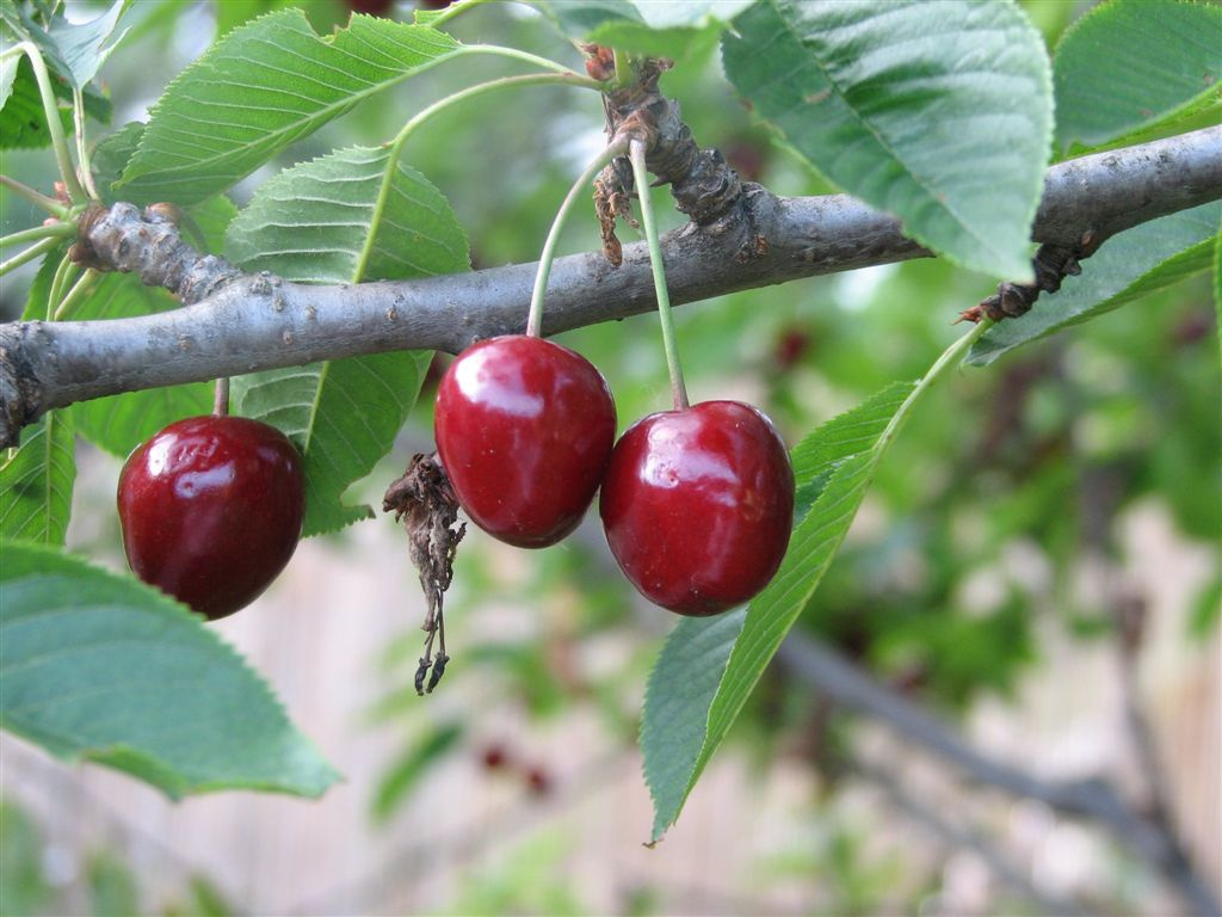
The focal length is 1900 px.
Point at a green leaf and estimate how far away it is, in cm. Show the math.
Pixel: (758, 631)
Opposite edges: (655, 841), (894, 386)
Apparent size = sqrt((894 - 655)**2 + (841 - 386)**2) = 514 px
Physical size ~ 6.6 cm
Distance = focal length * physical size / apparent size = 1900 * 6.6 / 514 = 24.4 cm
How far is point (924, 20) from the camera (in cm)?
20.4
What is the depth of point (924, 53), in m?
0.202
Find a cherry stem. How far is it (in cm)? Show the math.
Pixel: (658, 271)
Opposite edges: (633, 140), (682, 408)
Apparent size = sqrt((682 - 633)**2 + (408 - 140)**2) = 272 px
Physical size ~ 3.2 cm
Distance = focal length * physical size / apparent size = 1900 * 3.2 / 272 = 22.4 cm
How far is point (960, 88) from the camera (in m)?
0.198
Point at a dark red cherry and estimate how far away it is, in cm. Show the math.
Pixel: (699, 506)
Opposite edges: (679, 611), (716, 401)
Apparent size = sqrt((716 - 679)**2 + (611 - 401)**2) = 213 px
Physical size ~ 2.4 cm
Distance = focal length * physical size / apparent size = 1900 * 2.4 / 213 = 21.4 cm
